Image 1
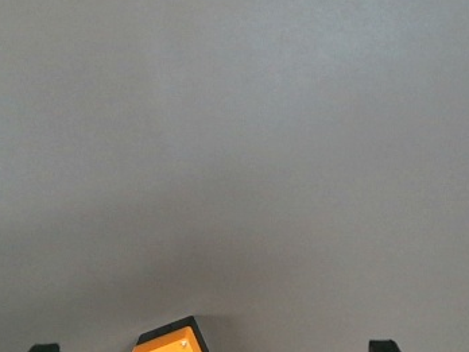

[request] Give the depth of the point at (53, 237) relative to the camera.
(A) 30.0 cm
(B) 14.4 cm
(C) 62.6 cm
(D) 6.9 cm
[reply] (C) 62.6 cm
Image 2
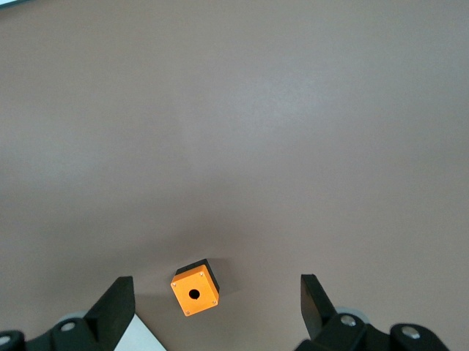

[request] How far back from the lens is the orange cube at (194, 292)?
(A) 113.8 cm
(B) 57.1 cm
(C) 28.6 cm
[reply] (B) 57.1 cm
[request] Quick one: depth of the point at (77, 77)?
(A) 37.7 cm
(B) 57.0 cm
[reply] (B) 57.0 cm
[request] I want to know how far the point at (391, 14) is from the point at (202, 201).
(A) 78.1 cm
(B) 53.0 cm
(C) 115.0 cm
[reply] (B) 53.0 cm
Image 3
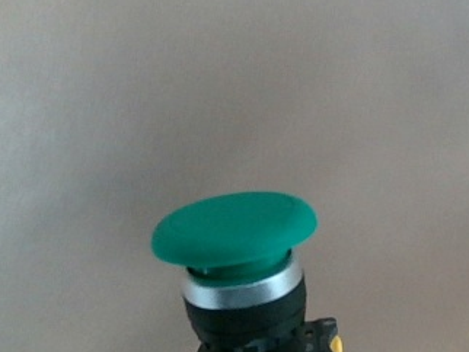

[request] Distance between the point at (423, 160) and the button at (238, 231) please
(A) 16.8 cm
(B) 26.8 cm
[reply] (A) 16.8 cm
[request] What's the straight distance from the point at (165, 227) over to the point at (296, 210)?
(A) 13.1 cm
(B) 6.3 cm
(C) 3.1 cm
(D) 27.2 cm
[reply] (C) 3.1 cm
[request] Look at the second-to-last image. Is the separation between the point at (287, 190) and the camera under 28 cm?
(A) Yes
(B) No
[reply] (B) No
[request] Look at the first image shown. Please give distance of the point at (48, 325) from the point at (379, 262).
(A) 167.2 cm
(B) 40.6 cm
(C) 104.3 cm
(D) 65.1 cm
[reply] (B) 40.6 cm
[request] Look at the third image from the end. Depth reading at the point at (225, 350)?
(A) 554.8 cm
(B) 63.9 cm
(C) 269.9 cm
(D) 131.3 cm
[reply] (B) 63.9 cm
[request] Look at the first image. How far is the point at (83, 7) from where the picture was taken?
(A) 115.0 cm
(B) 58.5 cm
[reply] (B) 58.5 cm
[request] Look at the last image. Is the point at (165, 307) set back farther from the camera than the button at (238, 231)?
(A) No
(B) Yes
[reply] (B) Yes
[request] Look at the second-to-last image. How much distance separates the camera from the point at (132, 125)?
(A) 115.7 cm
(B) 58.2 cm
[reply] (B) 58.2 cm
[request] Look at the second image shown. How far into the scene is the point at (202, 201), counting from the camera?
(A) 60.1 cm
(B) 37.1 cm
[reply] (A) 60.1 cm
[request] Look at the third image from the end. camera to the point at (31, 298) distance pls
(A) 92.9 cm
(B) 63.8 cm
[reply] (B) 63.8 cm
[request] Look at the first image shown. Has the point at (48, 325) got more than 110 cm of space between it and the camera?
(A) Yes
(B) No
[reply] (B) No
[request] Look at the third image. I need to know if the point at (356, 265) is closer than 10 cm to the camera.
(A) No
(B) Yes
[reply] (A) No
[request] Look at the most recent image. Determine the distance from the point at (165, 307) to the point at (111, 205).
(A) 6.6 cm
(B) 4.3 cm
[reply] (A) 6.6 cm
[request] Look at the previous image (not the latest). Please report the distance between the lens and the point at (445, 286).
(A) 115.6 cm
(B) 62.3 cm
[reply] (B) 62.3 cm
